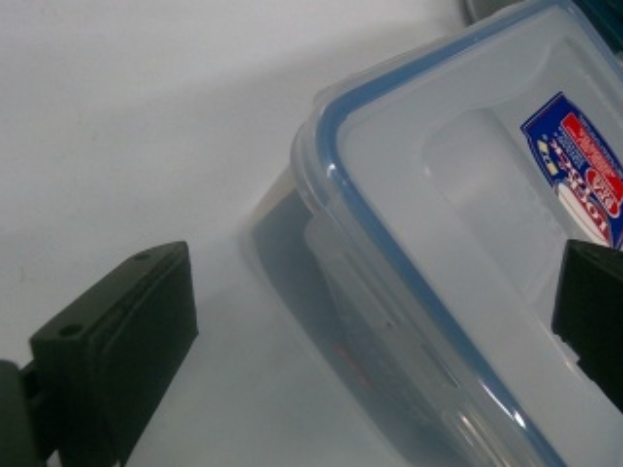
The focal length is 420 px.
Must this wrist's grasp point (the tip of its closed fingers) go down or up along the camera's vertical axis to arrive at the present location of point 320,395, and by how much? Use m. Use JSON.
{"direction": "down", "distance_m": 0.048}

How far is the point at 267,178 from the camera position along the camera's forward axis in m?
0.164

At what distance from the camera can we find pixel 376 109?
10.7 cm

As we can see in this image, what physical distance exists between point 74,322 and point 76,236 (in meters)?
0.071

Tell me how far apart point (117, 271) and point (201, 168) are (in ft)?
0.249

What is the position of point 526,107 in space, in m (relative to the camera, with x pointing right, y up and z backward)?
(0.074, 0.043, -0.141)

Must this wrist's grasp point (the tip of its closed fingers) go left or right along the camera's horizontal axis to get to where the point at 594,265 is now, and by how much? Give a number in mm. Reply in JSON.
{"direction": "right", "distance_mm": 35}

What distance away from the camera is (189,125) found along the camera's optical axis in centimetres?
15.6

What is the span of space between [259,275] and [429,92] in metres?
0.081

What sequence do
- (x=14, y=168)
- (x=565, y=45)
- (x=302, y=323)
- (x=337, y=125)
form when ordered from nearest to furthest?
(x=337, y=125), (x=14, y=168), (x=302, y=323), (x=565, y=45)

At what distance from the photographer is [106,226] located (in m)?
0.132

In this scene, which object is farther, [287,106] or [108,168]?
[287,106]

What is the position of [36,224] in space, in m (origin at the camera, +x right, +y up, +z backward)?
(-0.078, 0.002, -0.124)

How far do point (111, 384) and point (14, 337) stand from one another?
6.6 cm

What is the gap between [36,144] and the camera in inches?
5.15

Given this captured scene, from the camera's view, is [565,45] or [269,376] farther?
[565,45]

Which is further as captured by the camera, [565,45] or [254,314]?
[565,45]

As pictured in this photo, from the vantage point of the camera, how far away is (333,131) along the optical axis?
0.320 ft

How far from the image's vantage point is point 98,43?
0.151 meters

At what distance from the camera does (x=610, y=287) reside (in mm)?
69

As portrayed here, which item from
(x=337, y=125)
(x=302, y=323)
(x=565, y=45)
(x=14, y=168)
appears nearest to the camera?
(x=337, y=125)

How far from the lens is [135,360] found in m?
0.073

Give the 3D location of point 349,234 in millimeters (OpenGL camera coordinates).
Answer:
(9, 0, -93)

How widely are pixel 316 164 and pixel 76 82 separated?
99 mm

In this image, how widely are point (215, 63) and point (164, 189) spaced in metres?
0.061

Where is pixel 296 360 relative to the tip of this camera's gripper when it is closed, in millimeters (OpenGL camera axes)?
(-20, -36, -33)

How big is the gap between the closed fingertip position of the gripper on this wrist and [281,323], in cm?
4.9
